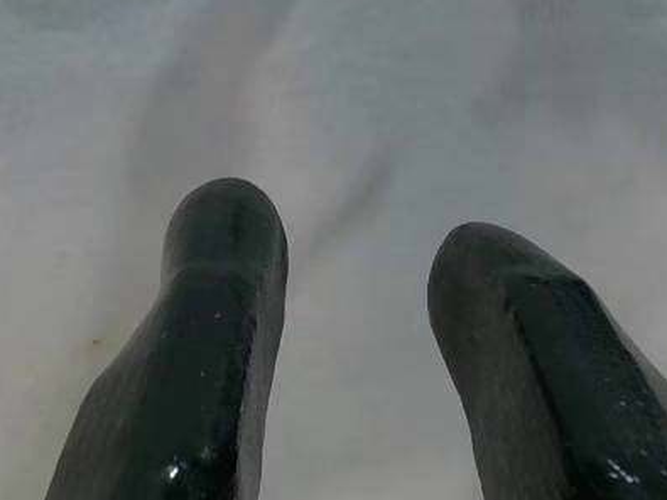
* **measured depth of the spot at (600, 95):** 0.327 meters.
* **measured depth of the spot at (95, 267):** 0.311 meters.
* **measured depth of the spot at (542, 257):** 0.088 meters.
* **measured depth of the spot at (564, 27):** 0.301 meters.
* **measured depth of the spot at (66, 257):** 0.304 meters.
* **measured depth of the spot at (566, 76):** 0.316 meters.
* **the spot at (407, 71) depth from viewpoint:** 0.294 meters.
